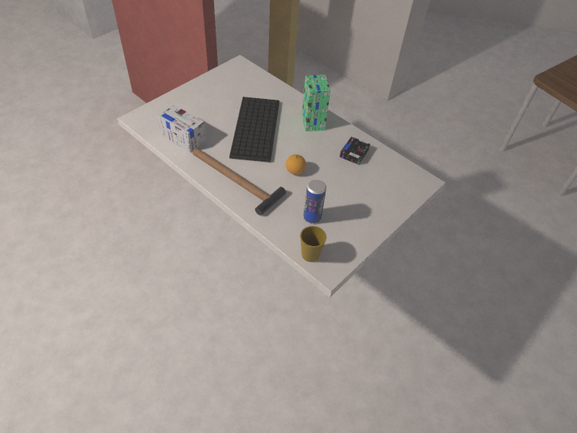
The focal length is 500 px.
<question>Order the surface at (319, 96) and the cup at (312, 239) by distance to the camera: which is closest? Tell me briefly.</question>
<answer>Going with the cup at (312, 239).</answer>
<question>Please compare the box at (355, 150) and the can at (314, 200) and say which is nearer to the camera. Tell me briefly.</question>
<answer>Closer: the can</answer>
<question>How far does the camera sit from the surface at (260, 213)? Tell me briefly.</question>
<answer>1.43 meters, roughly.</answer>
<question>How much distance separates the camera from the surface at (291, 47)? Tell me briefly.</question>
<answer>Estimated at 2.54 meters.</answer>
